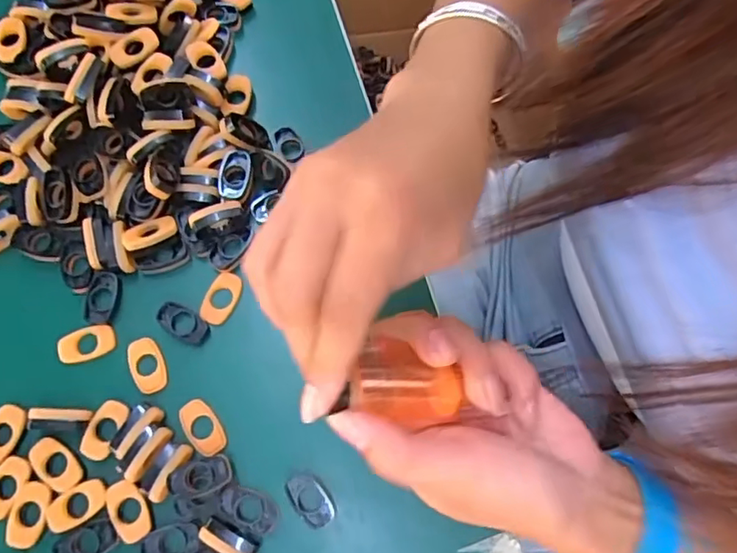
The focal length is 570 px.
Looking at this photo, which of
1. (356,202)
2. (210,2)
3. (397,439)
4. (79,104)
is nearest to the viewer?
(356,202)

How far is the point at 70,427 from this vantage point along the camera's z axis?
1.056ft

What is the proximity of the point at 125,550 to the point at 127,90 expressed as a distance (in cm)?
27.7

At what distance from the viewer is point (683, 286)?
219 mm

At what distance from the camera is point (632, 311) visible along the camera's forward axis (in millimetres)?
237

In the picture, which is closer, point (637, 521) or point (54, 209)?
point (637, 521)

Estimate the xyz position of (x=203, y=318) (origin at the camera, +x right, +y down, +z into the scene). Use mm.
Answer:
(-101, 26, 349)

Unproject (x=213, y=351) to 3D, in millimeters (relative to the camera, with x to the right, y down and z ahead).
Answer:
(-93, 46, 346)

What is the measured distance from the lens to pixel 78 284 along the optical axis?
0.353m

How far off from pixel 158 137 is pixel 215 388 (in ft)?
0.524

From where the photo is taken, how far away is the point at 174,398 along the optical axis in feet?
1.104

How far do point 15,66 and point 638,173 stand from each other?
1.284 ft

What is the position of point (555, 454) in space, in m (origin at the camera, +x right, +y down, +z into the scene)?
(0.079, 0.075, 0.242)

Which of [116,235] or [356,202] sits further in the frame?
[116,235]

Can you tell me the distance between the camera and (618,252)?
0.240m

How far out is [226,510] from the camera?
31.4 cm

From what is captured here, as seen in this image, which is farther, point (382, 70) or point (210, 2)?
point (382, 70)

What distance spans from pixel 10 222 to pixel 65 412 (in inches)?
4.91

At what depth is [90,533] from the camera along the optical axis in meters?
0.311

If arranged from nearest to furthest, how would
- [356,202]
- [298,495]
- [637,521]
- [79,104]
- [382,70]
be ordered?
1. [356,202]
2. [637,521]
3. [298,495]
4. [79,104]
5. [382,70]

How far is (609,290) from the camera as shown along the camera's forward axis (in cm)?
24.6

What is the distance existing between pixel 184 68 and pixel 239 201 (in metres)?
0.104

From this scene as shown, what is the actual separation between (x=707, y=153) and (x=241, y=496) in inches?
10.94
